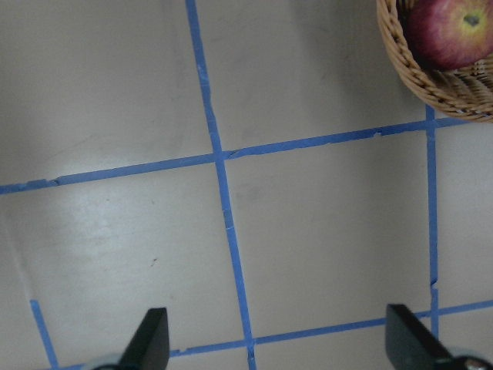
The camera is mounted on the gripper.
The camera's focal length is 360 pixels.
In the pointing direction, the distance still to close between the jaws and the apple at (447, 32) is 16.2 centimeters.
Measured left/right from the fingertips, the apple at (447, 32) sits 15.7 centimeters to the right.
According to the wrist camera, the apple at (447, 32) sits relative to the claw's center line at 17.0 centimeters up.
